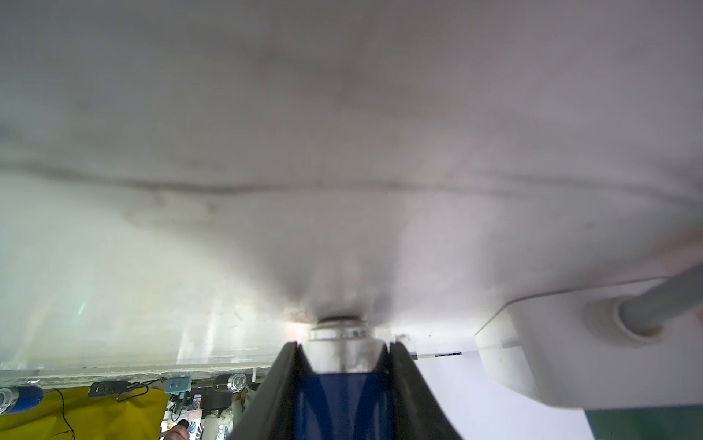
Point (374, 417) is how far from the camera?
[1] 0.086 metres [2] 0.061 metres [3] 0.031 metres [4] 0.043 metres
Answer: [2]
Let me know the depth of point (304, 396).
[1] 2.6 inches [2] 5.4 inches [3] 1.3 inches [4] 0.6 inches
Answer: [1]
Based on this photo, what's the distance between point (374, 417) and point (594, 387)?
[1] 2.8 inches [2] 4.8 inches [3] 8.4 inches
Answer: [1]
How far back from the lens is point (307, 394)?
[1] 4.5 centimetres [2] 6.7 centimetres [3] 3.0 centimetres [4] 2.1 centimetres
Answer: [2]
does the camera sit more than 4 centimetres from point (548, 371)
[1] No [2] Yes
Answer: [2]
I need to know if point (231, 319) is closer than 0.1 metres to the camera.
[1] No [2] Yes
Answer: [2]
